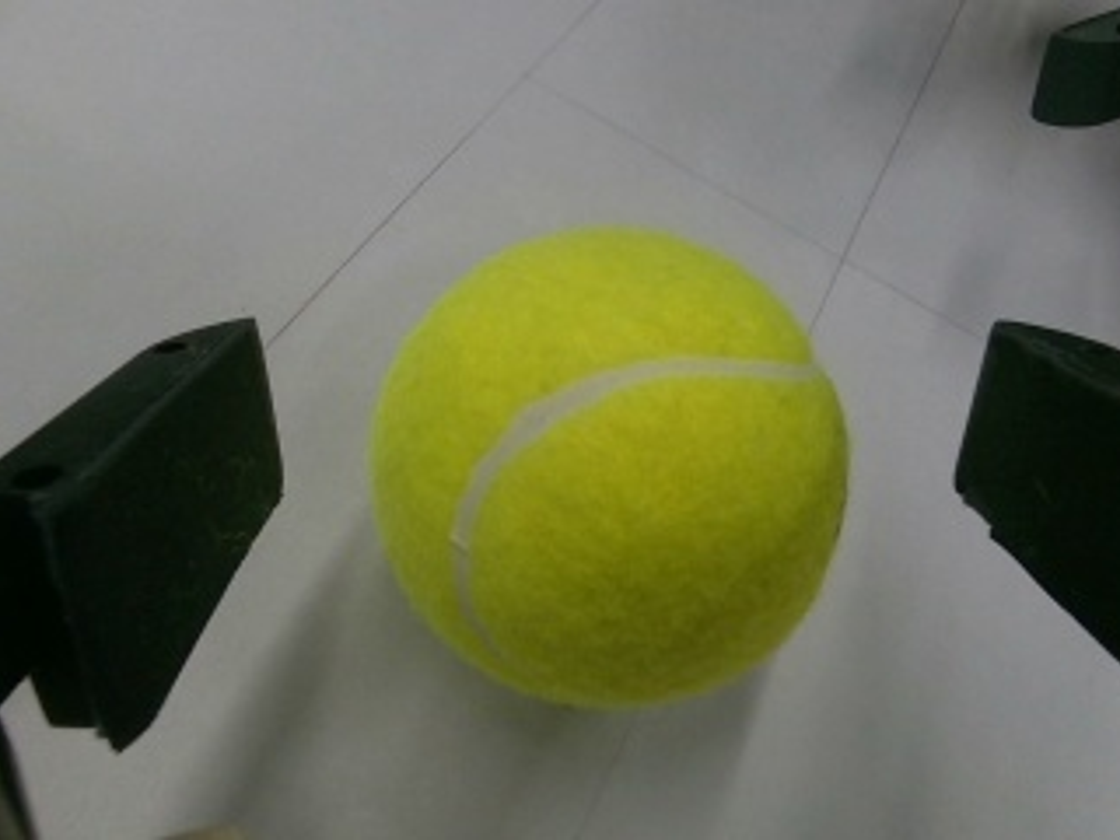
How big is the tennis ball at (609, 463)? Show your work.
Real size ≈ 5.9 cm
Edges: (609, 229), (609, 705)
Apparent size = 705 − 229 = 476 px
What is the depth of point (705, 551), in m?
0.082
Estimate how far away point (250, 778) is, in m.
0.112
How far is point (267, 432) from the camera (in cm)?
9.4
